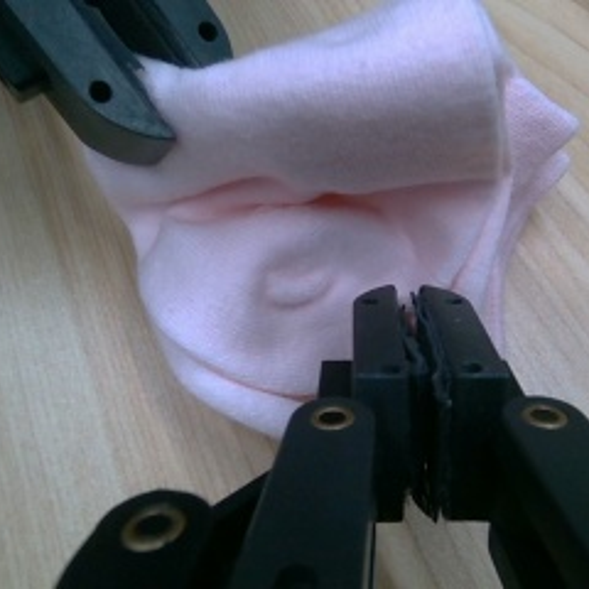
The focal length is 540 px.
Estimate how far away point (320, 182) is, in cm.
8.4
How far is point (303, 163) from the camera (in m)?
0.080
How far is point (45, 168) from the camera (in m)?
0.134
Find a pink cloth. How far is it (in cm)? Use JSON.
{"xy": [357, 170], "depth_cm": 8.2}
